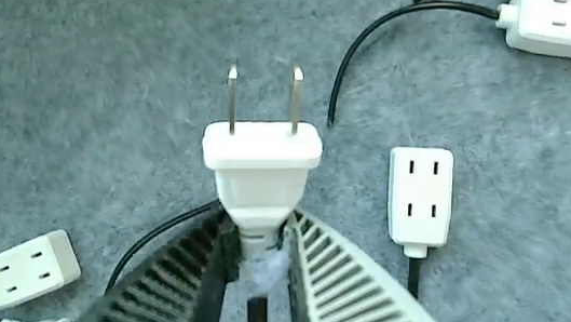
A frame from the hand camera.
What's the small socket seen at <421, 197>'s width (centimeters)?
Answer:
Around 3.1 centimeters
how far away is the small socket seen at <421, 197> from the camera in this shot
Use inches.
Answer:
Around 9.7 inches
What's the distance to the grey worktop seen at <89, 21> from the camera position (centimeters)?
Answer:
Around 28.9 centimeters
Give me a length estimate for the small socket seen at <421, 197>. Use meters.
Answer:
Around 0.049 meters
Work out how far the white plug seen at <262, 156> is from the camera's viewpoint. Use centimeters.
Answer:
Around 10.0 centimeters
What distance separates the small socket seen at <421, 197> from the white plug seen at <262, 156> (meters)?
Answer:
Around 0.169 meters
